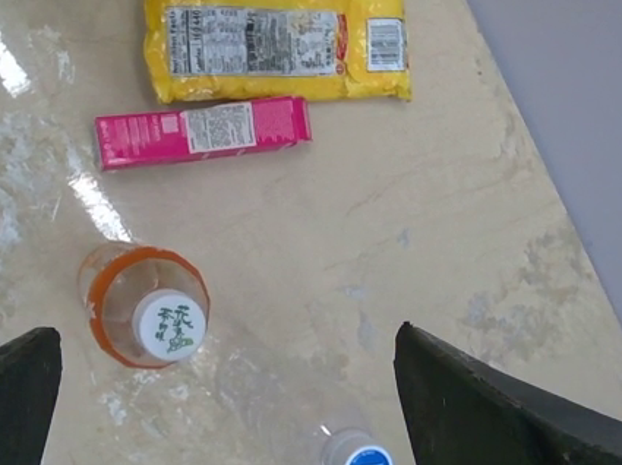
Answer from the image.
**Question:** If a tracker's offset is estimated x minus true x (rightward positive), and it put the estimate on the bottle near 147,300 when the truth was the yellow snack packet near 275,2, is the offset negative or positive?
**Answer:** negative

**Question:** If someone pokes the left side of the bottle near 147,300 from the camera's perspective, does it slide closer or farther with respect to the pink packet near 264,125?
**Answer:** closer

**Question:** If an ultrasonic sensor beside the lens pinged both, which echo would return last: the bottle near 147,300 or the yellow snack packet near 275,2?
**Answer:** the yellow snack packet

